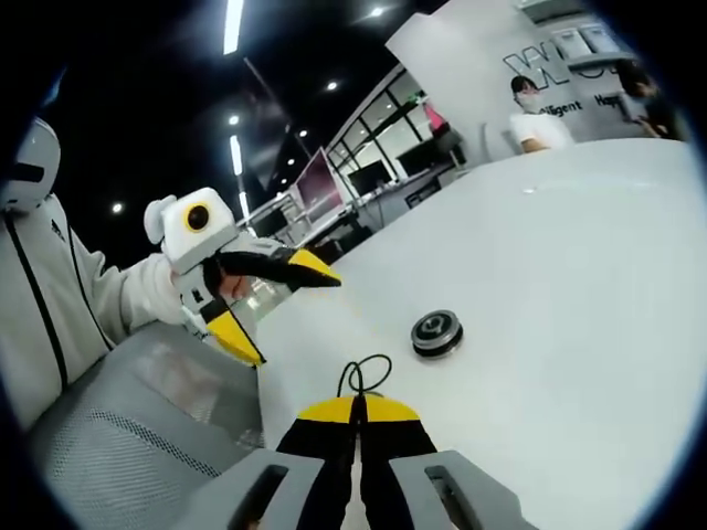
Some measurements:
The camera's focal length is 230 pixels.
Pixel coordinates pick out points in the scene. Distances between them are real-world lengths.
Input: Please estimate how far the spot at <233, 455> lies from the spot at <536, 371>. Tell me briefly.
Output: Estimated: 29.7 cm.
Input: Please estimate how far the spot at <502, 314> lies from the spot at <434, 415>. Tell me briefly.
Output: Estimated: 10.2 cm.
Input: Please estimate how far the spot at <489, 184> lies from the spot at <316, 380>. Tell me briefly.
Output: Estimated: 65.1 cm.
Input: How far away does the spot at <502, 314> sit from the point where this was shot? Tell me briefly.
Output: Close to 16.8 cm.
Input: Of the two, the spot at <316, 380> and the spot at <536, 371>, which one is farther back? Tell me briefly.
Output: The spot at <316, 380>, it's more distant.
